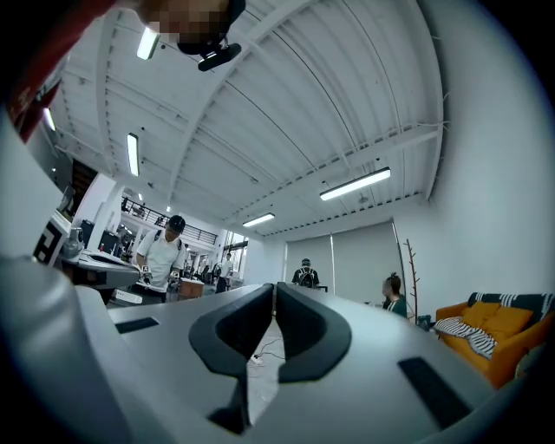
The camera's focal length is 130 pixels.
Operator: Estimate the camera's range to the spot at pixel (370, 287). Use a full sentence.
Robot: The range from the camera to the spot at pixel (370, 287) is 2.5m.
Operator: Quick one: depth of the spot at pixel (199, 114)? Use a full sentence.
Robot: The camera is separated from the spot at pixel (199, 114) by 1.1m.
Operator: Between the spot at pixel (369, 235) and the spot at pixel (282, 167), how far is it? Use a full sentence.
Robot: The actual distance between the spot at pixel (282, 167) and the spot at pixel (369, 235) is close to 2.7m.
Operator: What's the z-distance of the spot at pixel (362, 248) from the camera? Use a full sentence.
Robot: The spot at pixel (362, 248) appears at a camera distance of 3.0m.
